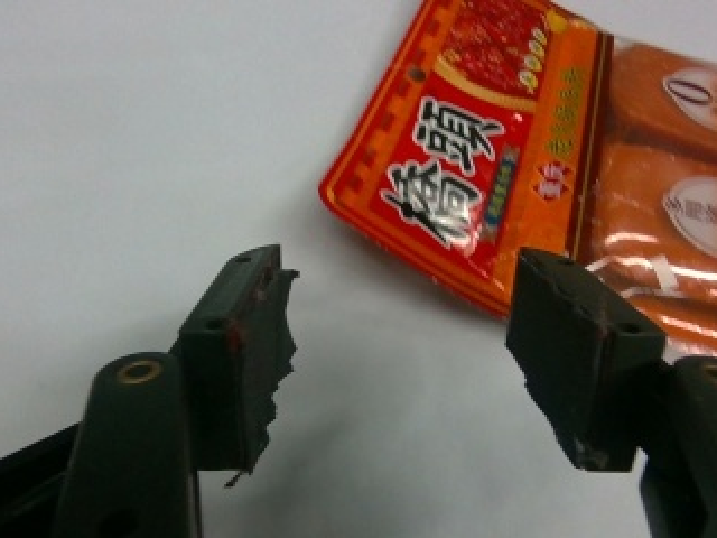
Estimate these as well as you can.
The distance from the camera to point <352, 393> comes out to 14.0cm.
From the lens, point <655, 487> is about 6.8cm away.
From the viewpoint of this photo, point <220, 135> is 18.7cm away.
Of point <25, 301> and point <263, 328>, the one with the larger depth is point <25, 301>.
The camera is separated from point <500, 415> by 14.2cm.
In this image, the depth of point <314, 359> is roughly 14.4cm.
Point <25, 301> and point <352, 393> are 10.1cm apart.
